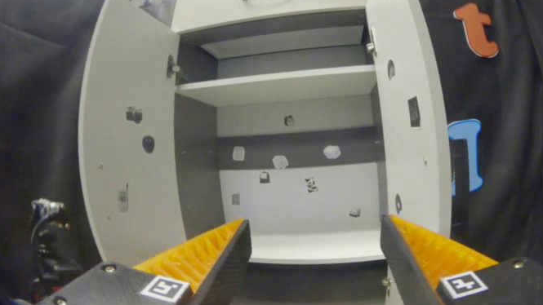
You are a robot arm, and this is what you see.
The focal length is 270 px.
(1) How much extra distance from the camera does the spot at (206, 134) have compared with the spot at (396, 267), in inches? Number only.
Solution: 26.4
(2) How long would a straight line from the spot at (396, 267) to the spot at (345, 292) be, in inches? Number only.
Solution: 27.5
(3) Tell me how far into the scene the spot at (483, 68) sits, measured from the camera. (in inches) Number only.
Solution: 28.6
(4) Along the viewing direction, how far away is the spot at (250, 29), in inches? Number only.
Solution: 23.2
